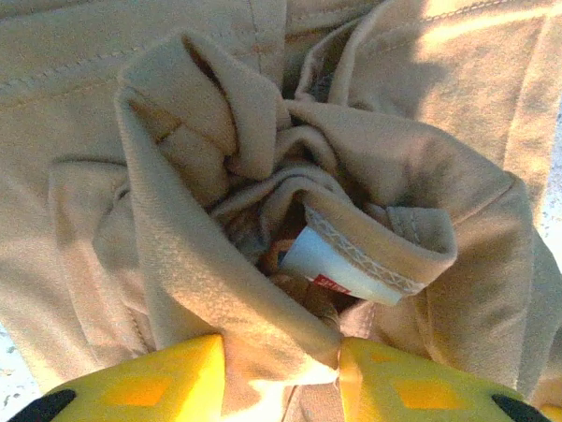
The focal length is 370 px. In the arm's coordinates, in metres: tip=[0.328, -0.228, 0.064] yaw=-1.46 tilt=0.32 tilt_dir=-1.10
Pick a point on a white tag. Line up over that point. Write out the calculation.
White tag: pixel (338, 269)
Spot straight below the gripper: (281, 355)
Gap right in the image ≈ 0.016 m
Gap up in the image ≈ 0.022 m
Image right, in the arm's axes = (cos(yaw), sin(yaw)) = (cos(-1.46), sin(-1.46)) = (0.111, -0.994)
Image up, in the arm's axes = (-sin(yaw), cos(yaw)) = (0.994, 0.111)
Move = gap right × image right + gap up × image up = 0.016 × (0.111, -0.994) + 0.022 × (0.994, 0.111) = (0.024, -0.013) m
Goal = tip + move = (0.328, -0.228) + (0.024, -0.013) = (0.352, -0.241) m
Distance to move = √(0.024² + (-0.013)²) = 0.027 m
Lined up before the move (within 0.02 m)? 0.027 ≥ 0.02, so no
